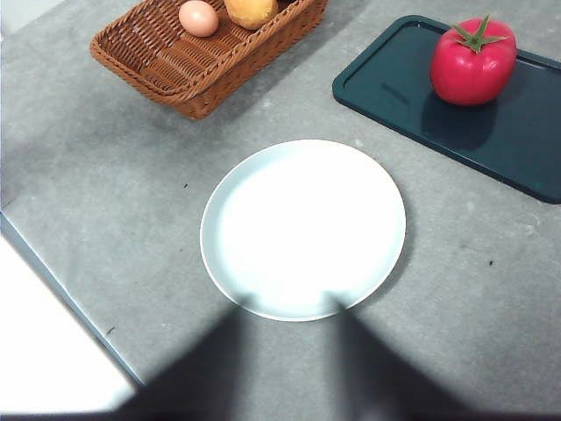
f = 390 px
how far past the spot at <347, 274> is the spot at <175, 162>, depth-wise
Reply in plain English. Roughly 11 centimetres.
From the camera, how far is the spot at <30, 103>? Reply in plain English. About 55 centimetres from the camera.
I need to know which of the spot at <465, 215> and the spot at <542, 21> is farther from the camera. Reply in plain English. The more distant is the spot at <542, 21>.
